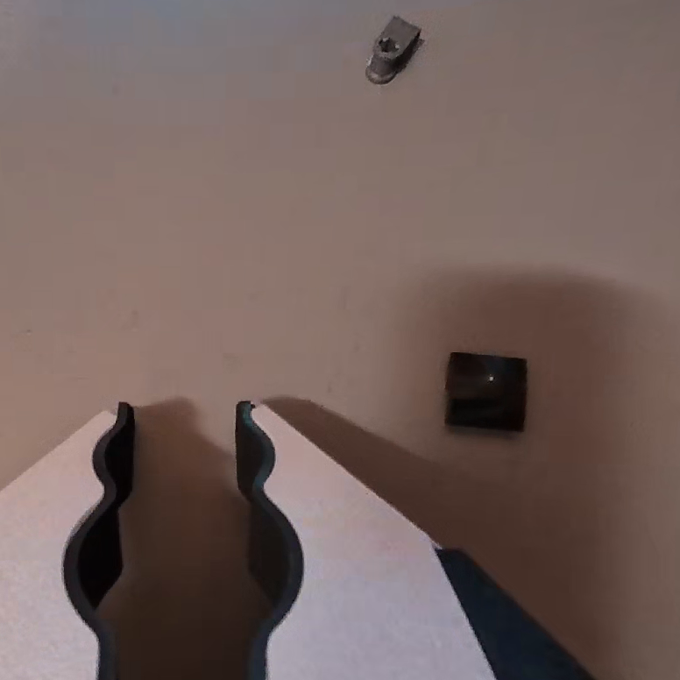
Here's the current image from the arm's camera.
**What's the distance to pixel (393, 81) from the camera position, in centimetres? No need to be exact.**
20 centimetres

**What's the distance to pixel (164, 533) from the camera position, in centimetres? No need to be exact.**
14 centimetres

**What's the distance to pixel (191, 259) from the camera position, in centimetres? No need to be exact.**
17 centimetres

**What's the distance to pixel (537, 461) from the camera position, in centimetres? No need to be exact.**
17 centimetres

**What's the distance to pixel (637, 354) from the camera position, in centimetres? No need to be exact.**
18 centimetres

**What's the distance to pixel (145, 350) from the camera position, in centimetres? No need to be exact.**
16 centimetres

